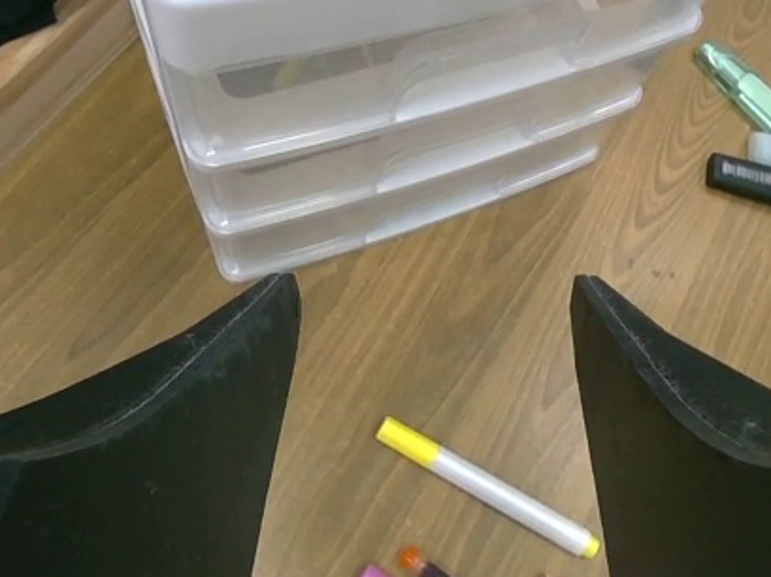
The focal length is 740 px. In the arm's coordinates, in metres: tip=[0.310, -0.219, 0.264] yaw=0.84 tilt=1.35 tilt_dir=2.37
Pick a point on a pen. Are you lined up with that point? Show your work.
Pen: pixel (398, 436)
Going straight down, the gripper lands at: (359, 461)
Error right in the image ≈ 0.017 m
Error up in the image ≈ 0.011 m
Image right, in the arm's axes = (cos(yaw), sin(yaw)) = (cos(0.84), sin(0.84)) = (0.667, 0.745)
Image up, in the arm's axes = (-sin(yaw), cos(yaw)) = (-0.745, 0.667)
Move = error right × image right + error up × image up = 0.017 × (0.667, 0.745) + 0.011 × (-0.745, 0.667) = (0.003, 0.020) m
New position = tip + move = (0.310, -0.219) + (0.003, 0.020) = (0.313, -0.199) m
Length of the move = √(0.003² + 0.020²) = 0.02022 m
Lined up (within 0.02 m)? 0.02022 ≥ 0.02, so no
